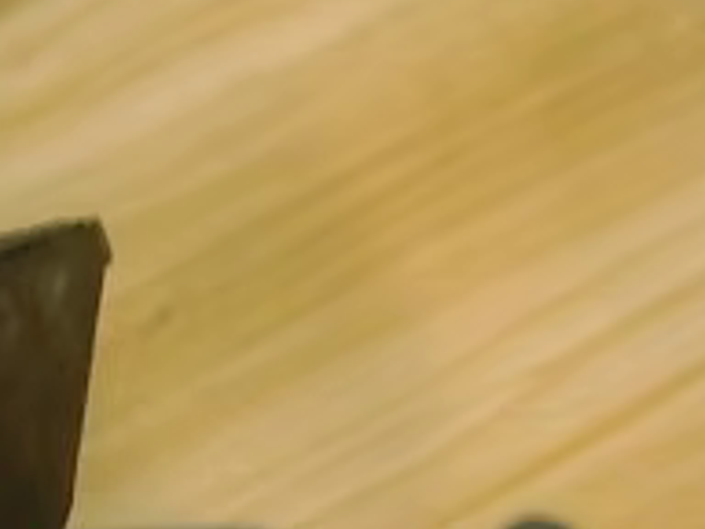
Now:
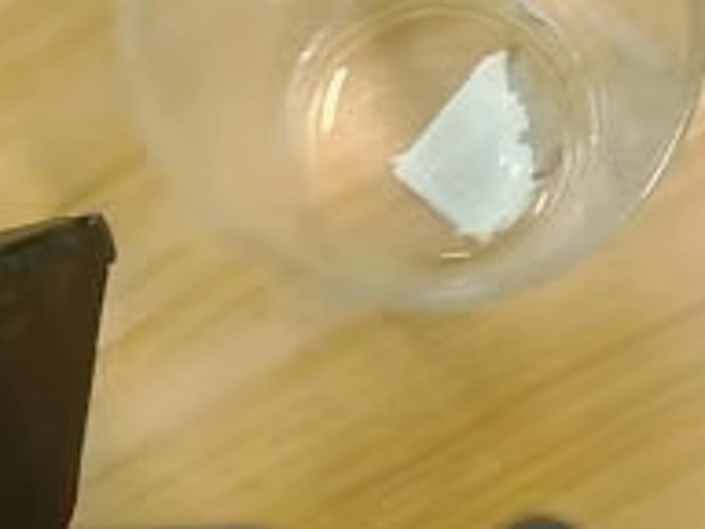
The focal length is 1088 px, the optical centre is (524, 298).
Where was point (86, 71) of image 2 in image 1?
out of view
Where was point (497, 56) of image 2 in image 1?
out of view
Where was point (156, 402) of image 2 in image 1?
out of view
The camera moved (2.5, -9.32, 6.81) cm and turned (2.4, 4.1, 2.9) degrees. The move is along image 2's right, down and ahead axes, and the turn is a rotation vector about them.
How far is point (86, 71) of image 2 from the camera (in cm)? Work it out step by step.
In image 1: out of view, so can't triangulate
Depth ≈ 21.5 cm
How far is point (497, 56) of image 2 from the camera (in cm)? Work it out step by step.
In image 1: out of view, so can't triangulate
Depth ≈ 21.8 cm
